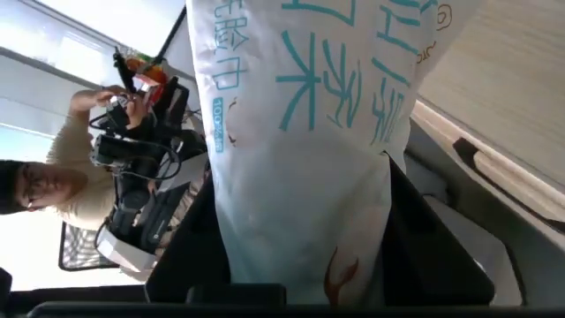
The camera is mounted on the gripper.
> Point 528,112 — depth?
Roughly 195 mm.
> closest to cam between point 449,94 and point 542,74?
Point 542,74.
> What is the distance between the camera and point 488,87?
Roughly 215 mm.
> Estimate depth: point 487,125.
Roughly 210 mm.
> What's the length of the vector from point 476,43 to point 528,112?
Roughly 71 mm.
